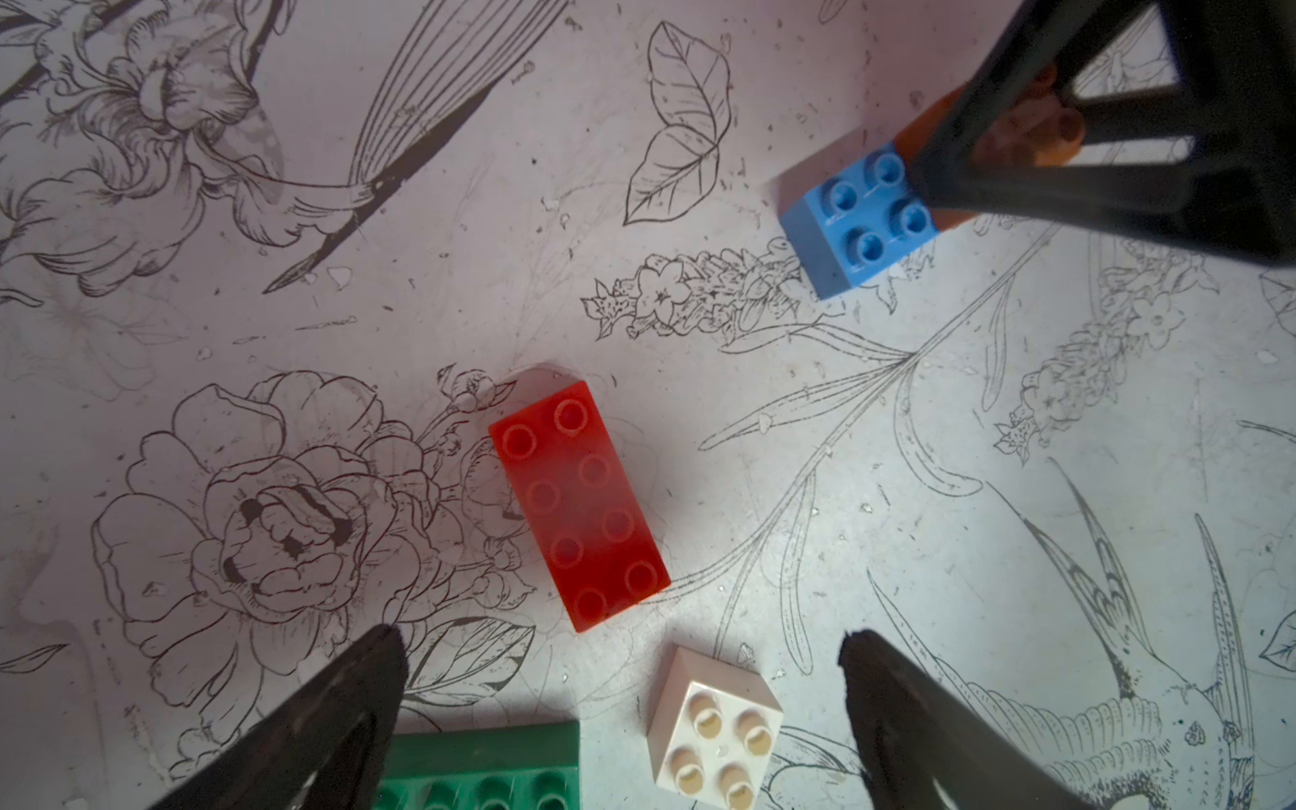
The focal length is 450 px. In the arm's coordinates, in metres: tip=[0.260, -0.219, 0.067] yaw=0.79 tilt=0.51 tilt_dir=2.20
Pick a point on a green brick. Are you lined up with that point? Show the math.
Green brick: pixel (501, 769)
Where the gripper would land: (616, 584)
Gap right in the picture ≈ -0.033 m
Gap up in the picture ≈ -0.051 m
Picture right, in the arm's axes = (cos(yaw), sin(yaw)) = (cos(0.79), sin(0.79)) = (0.704, 0.710)
Picture up, in the arm's axes = (-sin(yaw), cos(yaw)) = (-0.710, 0.704)
Move = gap right × picture right + gap up × picture up = -0.033 × (0.704, 0.710) + (-0.051) × (-0.710, 0.704) = (0.013, -0.059) m
New position = tip + move = (0.260, -0.219) + (0.013, -0.059) = (0.273, -0.278) m
Distance to move = √(0.013² + (-0.059)²) = 0.060 m
Lined up (within 0.02 m)? 0.060 ≥ 0.02, so no
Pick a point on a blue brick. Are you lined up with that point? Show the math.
Blue brick: pixel (861, 221)
Where the gripper would land: (616, 584)
Gap right in the picture ≈ 0.075 m
Gap up in the picture ≈ 0.103 m
Picture right, in the arm's axes = (cos(yaw), sin(yaw)) = (cos(0.79), sin(0.79)) = (0.704, 0.710)
Picture up, in the arm's axes = (-sin(yaw), cos(yaw)) = (-0.710, 0.704)
Move = gap right × picture right + gap up × picture up = 0.075 × (0.704, 0.710) + 0.103 × (-0.710, 0.704) = (-0.020, 0.126) m
New position = tip + move = (0.260, -0.219) + (-0.020, 0.126) = (0.240, -0.093) m
Distance to move = √((-0.020)² + 0.126²) = 0.128 m
Lined up (within 0.02 m)? 0.128 ≥ 0.02, so no
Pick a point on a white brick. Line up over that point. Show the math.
White brick: pixel (717, 718)
Where the gripper would land: (616, 584)
Gap right in the picture ≈ 0.031 m
Gap up in the picture ≈ -0.038 m
Picture right, in the arm's axes = (cos(yaw), sin(yaw)) = (cos(0.79), sin(0.79)) = (0.704, 0.710)
Picture up, in the arm's axes = (-sin(yaw), cos(yaw)) = (-0.710, 0.704)
Move = gap right × picture right + gap up × picture up = 0.031 × (0.704, 0.710) + (-0.038) × (-0.710, 0.704) = (0.049, -0.005) m
New position = tip + move = (0.260, -0.219) + (0.049, -0.005) = (0.309, -0.224) m
Distance to move = √(0.049² + (-0.005)²) = 0.049 m
Lined up before the move (within 0.02 m)? 0.049 ≥ 0.02, so no
